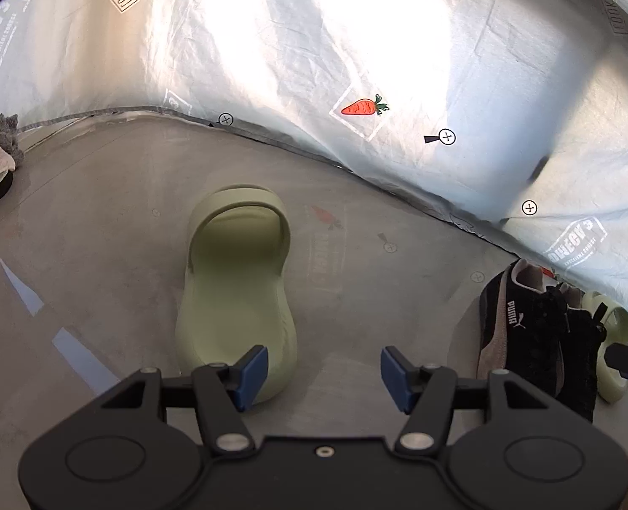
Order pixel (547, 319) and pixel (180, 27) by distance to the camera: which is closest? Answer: pixel (547, 319)
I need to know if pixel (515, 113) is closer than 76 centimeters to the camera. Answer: yes
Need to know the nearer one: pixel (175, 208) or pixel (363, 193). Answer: pixel (175, 208)
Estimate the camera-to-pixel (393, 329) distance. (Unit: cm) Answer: 31.6
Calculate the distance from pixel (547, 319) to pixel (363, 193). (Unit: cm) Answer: 33.6
